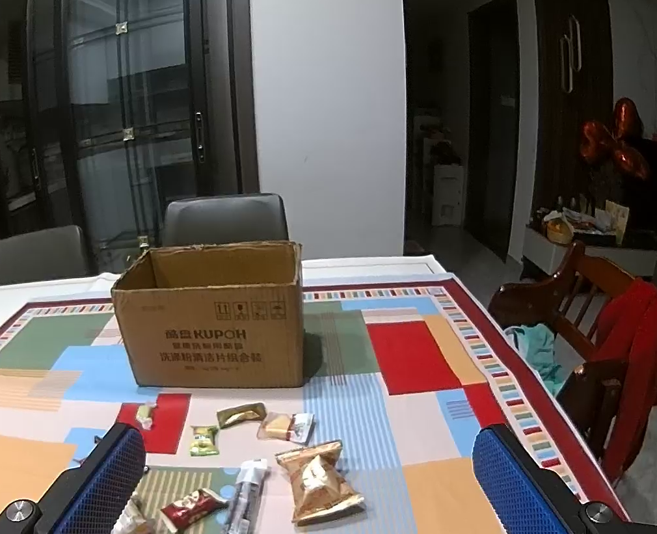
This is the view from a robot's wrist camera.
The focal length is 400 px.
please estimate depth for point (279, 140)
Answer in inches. About 60 inches.
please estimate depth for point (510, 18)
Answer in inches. About 93 inches.
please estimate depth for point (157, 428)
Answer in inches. About 17 inches.
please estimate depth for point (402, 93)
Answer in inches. About 58 inches.
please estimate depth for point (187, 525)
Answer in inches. About 12 inches.
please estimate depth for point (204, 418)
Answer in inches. About 17 inches.
